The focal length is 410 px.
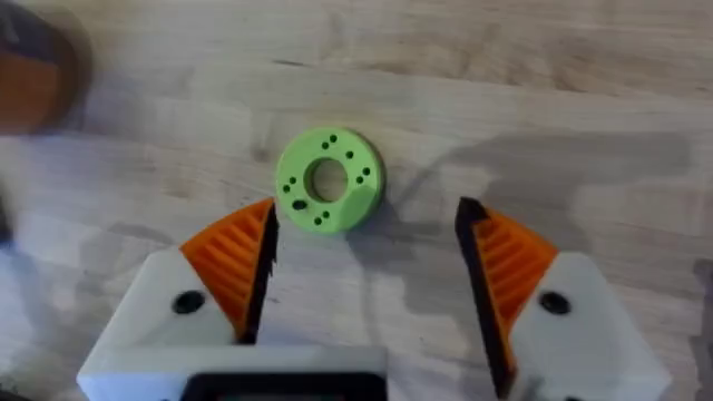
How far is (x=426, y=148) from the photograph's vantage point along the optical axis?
32.9cm

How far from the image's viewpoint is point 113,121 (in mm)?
394

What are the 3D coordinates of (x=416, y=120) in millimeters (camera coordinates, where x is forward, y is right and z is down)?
(330, 44, -60)

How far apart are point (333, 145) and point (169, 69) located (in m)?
0.183

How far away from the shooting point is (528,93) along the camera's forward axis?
0.311 meters

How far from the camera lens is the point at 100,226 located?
0.398 metres

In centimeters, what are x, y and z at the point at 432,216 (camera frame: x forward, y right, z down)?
(32.8, 5.8, 1.8)

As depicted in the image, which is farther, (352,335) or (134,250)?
(134,250)

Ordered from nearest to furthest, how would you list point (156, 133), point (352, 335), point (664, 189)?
point (664, 189)
point (352, 335)
point (156, 133)

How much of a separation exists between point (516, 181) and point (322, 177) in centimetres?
15.6

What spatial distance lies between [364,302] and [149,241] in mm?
214

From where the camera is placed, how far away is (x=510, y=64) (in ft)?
1.029

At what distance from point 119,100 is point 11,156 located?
0.466ft

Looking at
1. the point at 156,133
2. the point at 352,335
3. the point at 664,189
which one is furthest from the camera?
the point at 156,133

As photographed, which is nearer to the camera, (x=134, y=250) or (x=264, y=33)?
(x=264, y=33)

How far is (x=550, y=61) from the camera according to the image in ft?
1.008

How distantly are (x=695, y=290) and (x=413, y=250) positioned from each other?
0.659ft

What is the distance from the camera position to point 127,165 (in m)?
0.391

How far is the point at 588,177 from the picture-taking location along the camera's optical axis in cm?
30.3

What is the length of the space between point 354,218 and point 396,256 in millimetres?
48

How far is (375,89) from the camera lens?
33.7cm

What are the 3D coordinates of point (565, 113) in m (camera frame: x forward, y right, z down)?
(0.305, 0.153, -0.061)

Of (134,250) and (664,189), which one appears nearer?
(664,189)
